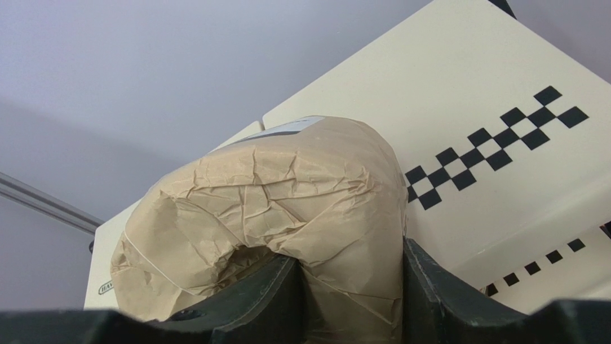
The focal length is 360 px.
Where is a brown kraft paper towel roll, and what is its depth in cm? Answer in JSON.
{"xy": [294, 193], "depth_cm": 11.5}
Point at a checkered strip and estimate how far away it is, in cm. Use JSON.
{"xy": [497, 157], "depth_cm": 23.1}
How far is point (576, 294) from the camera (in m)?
0.347
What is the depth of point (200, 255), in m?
0.125
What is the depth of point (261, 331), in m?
0.082
